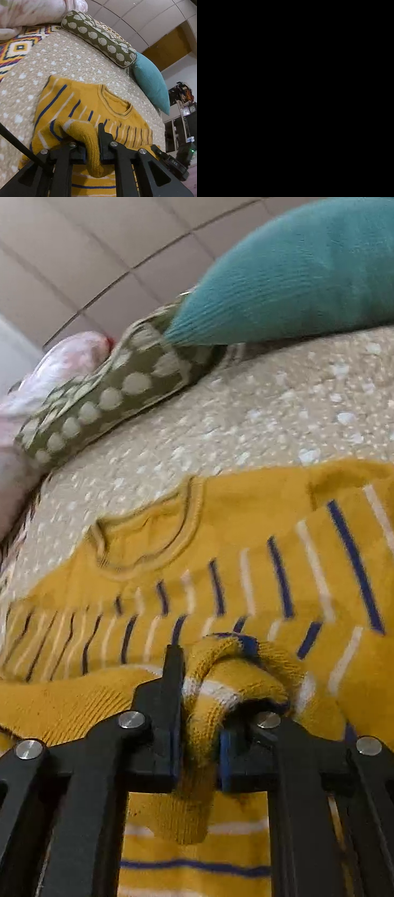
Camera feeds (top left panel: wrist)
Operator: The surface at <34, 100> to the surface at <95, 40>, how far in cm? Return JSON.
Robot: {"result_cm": 34.3}
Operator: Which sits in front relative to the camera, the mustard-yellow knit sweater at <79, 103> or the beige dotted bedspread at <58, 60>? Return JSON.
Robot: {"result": "mustard-yellow knit sweater"}
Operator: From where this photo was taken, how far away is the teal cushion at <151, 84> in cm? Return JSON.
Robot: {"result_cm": 42.6}
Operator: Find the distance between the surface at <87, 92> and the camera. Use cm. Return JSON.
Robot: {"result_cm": 23.1}
